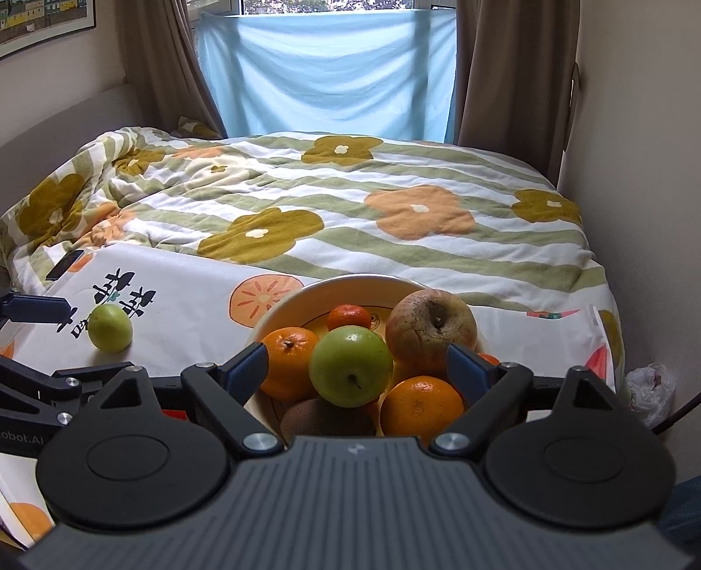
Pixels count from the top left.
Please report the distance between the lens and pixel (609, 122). Around 732 millimeters.
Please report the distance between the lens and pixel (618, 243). Around 735 millimeters.
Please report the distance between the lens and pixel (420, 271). Around 645 millimeters.
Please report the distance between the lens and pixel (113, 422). Around 52 millimeters.
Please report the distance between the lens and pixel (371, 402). Around 209 millimeters.
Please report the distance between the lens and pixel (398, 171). Around 977 millimeters.
